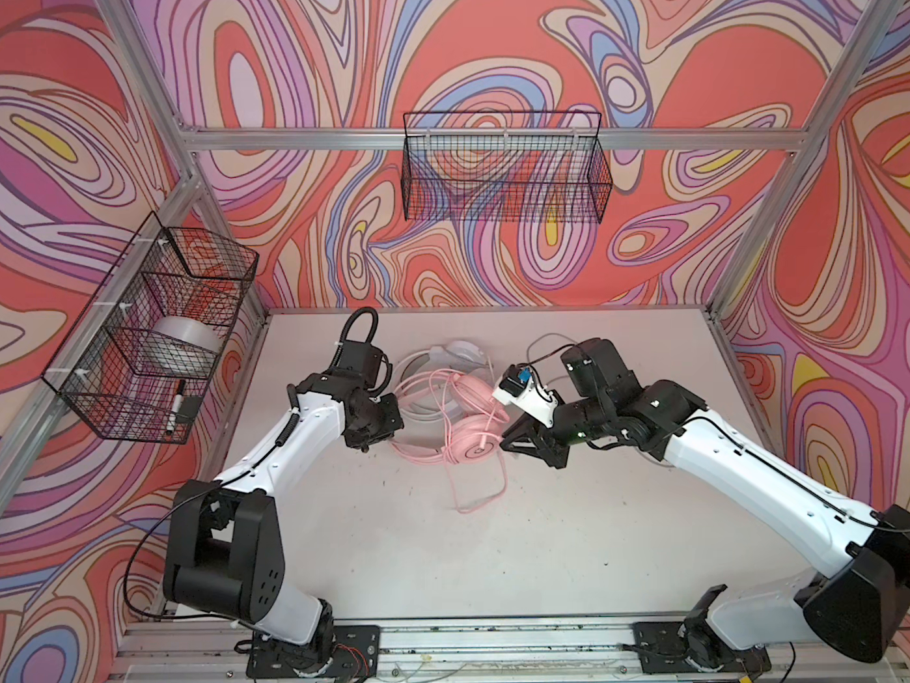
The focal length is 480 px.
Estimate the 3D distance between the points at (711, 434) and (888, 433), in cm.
48.0
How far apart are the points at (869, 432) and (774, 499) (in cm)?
51.3
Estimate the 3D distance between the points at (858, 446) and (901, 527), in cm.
50.1
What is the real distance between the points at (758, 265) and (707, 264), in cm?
11.4
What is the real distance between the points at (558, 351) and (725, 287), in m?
0.894
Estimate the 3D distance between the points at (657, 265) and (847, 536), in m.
0.878
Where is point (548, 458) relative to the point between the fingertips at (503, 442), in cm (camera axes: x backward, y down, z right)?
6.9, 0.9, 5.7
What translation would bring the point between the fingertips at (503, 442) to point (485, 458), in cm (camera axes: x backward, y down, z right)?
-9.6, 4.6, -2.5
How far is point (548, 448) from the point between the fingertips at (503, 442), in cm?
11.1
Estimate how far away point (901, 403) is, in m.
0.740
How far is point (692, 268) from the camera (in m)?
1.213
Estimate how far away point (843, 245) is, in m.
0.866
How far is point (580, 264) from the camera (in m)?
1.198
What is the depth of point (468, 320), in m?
1.272
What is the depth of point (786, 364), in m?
1.019
